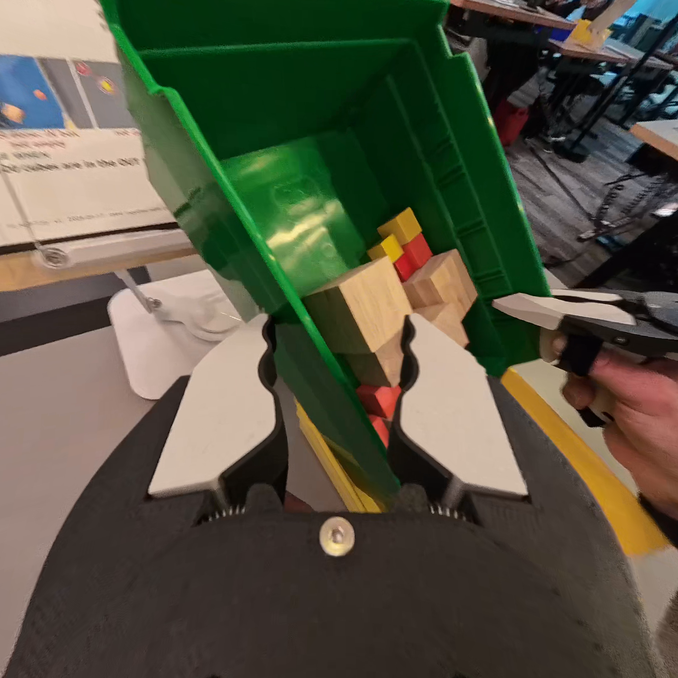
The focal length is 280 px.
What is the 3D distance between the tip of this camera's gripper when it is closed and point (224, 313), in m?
0.277

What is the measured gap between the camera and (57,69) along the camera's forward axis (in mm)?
174

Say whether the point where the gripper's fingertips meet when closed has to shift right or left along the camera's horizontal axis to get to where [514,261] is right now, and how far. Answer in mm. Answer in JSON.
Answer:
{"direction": "right", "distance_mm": 147}

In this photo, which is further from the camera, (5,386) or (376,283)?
(5,386)

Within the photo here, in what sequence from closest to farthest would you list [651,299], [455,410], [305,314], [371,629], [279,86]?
1. [371,629]
2. [455,410]
3. [305,314]
4. [279,86]
5. [651,299]

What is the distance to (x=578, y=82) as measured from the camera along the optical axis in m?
3.096

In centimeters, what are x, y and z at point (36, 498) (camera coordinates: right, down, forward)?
(-26.5, 14.0, 24.9)

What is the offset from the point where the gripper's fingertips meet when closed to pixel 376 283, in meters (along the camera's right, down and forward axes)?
(0.023, -0.024, 0.032)

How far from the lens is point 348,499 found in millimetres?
258

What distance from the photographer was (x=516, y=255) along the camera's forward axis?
9.34 inches

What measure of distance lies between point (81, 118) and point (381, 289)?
8.74 inches

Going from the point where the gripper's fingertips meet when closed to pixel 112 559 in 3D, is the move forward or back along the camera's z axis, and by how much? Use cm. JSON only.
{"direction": "back", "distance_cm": 9.4}

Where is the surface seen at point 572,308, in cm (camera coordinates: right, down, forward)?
(18.1, -2.3, 22.1)

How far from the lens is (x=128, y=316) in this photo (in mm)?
351

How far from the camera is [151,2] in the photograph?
103mm

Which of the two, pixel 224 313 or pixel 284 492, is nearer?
pixel 284 492

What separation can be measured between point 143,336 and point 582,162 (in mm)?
4412

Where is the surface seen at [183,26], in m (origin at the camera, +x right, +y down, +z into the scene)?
(-0.064, -0.127, 0.116)

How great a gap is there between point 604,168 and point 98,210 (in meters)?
4.643

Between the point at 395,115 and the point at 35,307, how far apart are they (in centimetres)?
44.5

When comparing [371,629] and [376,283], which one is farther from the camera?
[376,283]

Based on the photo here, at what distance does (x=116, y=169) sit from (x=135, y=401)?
0.225 meters

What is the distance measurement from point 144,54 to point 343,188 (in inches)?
6.10

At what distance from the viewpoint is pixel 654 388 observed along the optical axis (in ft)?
0.644

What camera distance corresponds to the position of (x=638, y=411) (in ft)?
0.682

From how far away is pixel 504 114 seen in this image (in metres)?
2.602

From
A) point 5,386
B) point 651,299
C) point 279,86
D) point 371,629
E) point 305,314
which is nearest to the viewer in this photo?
point 371,629
